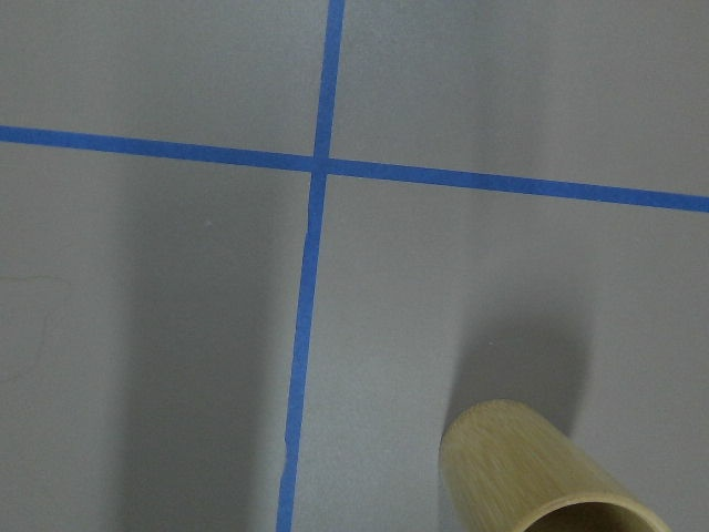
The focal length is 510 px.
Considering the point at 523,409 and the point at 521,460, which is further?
the point at 523,409

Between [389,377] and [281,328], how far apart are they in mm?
76

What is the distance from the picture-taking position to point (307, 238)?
328mm

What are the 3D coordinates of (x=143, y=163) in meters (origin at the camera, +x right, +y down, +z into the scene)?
(-0.135, -0.064, 0.326)

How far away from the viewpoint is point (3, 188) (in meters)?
0.33

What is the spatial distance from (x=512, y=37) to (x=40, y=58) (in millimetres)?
298

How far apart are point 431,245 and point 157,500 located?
0.24 m

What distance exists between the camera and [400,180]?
325 millimetres

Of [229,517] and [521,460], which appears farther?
[229,517]

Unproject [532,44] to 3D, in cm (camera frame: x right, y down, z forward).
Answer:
(11.1, -13.8, 32.1)

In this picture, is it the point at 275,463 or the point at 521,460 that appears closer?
the point at 521,460

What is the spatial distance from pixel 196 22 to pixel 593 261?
293mm

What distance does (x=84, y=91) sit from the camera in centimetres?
32.4

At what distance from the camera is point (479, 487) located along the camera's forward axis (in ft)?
0.92

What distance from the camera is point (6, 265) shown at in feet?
1.08

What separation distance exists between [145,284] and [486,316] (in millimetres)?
220

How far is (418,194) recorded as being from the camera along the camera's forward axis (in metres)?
0.33

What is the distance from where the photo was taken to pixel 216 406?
33.3 centimetres

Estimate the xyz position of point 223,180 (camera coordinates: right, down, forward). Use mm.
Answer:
(-84, -54, 326)

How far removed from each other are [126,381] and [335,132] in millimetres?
210

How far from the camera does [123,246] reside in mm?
328
